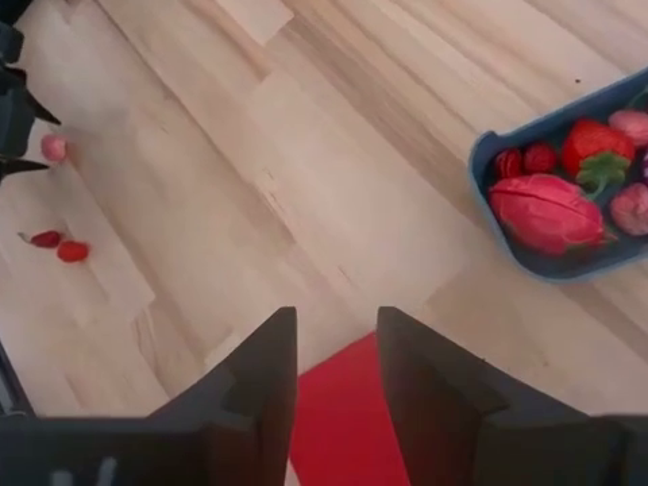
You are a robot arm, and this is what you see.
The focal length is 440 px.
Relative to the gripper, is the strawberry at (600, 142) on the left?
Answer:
no
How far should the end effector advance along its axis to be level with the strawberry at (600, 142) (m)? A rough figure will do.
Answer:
The strawberry at (600, 142) is 0.18 meters ahead.
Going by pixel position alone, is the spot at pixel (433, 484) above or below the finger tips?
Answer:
In the image, the spot at pixel (433, 484) is below the finger tips.
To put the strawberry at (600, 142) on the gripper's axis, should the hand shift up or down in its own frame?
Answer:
It's up in the gripper's frame.
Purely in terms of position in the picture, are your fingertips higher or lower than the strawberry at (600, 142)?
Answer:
In the picture, the fingertips appear lower than the strawberry at (600, 142).
